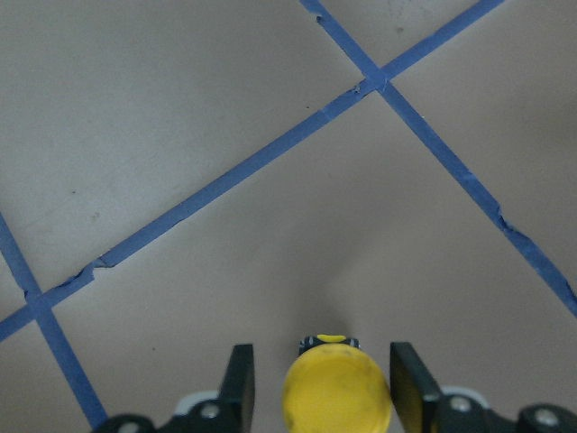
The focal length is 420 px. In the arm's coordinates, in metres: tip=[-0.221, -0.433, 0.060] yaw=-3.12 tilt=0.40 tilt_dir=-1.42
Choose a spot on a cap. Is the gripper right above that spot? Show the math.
Cap: at (336, 393)
Spot straight below the gripper: (321, 370)
Error right in the image ≈ 0.005 m
Error up in the image ≈ -0.006 m
Image right, in the arm's axes = (cos(yaw), sin(yaw)) = (cos(-3.12), sin(-3.12)) = (-1.000, -0.022)
Image up, in the arm's axes = (-sin(yaw), cos(yaw)) = (0.022, -1.000)
Move = error right × image right + error up × image up = 0.005 × (-1.000, -0.022) + (-0.006) × (0.022, -1.000) = (-0.005, 0.006) m
Goal = tip + move = (-0.221, -0.433) + (-0.005, 0.006) = (-0.226, -0.427) m
Length of the move = √((-0.005)² + 0.006²) = 0.008 m
Lined up (within 0.02 m)? 0.008 < 0.02, so yes
